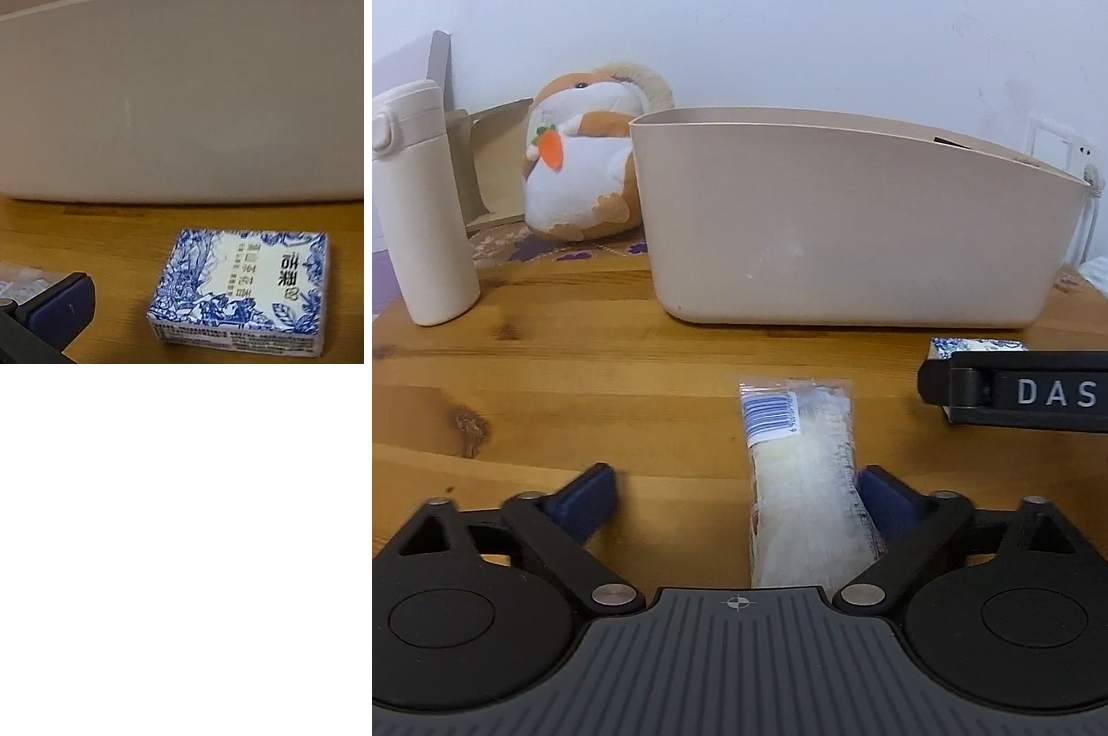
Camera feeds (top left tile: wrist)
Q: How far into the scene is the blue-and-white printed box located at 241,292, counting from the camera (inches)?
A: Maybe 6.0 inches.
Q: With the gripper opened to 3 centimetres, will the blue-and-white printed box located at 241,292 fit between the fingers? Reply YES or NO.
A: NO
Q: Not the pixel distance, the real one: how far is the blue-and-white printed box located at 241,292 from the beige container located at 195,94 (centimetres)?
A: It comes to 7.9 centimetres.
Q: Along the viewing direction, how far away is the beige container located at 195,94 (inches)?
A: I'd say 6.8 inches.
